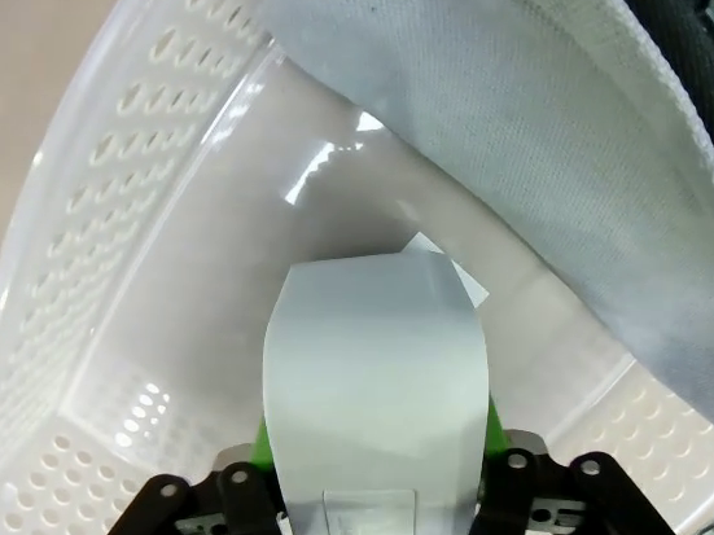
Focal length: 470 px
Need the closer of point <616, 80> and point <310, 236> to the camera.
point <616, 80>
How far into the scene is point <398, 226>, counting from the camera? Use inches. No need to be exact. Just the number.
6
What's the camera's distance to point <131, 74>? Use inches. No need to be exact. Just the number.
3
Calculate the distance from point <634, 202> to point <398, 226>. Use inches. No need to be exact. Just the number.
3
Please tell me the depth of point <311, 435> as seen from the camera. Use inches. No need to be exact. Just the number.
3
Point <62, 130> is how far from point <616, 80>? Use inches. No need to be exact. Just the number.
4
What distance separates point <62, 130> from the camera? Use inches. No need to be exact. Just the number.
3
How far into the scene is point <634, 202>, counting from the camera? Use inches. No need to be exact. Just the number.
3
